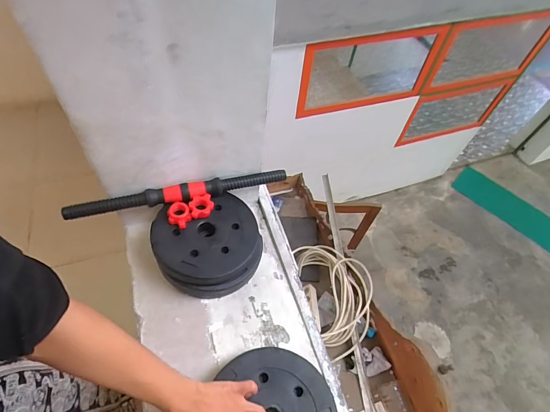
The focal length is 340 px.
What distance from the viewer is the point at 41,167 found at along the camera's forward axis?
1559 millimetres

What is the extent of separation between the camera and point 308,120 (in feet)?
6.98

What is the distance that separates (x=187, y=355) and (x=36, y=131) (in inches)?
56.38

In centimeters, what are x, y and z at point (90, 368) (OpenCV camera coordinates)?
(-17.5, 15.5, 32.1)

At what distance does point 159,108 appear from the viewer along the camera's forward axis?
466 mm

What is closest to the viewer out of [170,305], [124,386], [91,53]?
[124,386]

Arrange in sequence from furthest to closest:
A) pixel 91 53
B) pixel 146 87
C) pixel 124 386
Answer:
pixel 146 87 → pixel 91 53 → pixel 124 386

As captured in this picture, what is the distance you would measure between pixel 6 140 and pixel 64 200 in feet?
1.12

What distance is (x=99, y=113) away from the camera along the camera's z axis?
1.475ft

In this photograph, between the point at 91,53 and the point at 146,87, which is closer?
the point at 91,53

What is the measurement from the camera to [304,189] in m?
1.53

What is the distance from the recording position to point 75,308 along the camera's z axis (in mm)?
296

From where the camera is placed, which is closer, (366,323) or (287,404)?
(287,404)

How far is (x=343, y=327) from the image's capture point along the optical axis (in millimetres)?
1114

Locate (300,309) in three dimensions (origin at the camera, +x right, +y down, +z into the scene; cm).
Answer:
(4.6, 18.4, 60.0)

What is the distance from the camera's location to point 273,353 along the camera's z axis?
519mm

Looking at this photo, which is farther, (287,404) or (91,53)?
(287,404)

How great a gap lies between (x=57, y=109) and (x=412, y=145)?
7.627 feet

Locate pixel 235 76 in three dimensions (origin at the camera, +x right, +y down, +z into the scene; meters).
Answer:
(-0.054, -0.176, 0.460)

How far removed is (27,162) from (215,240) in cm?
143.1

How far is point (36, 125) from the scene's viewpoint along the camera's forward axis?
1.47m

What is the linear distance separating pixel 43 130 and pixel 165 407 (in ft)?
5.00

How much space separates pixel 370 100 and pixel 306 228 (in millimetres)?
1112
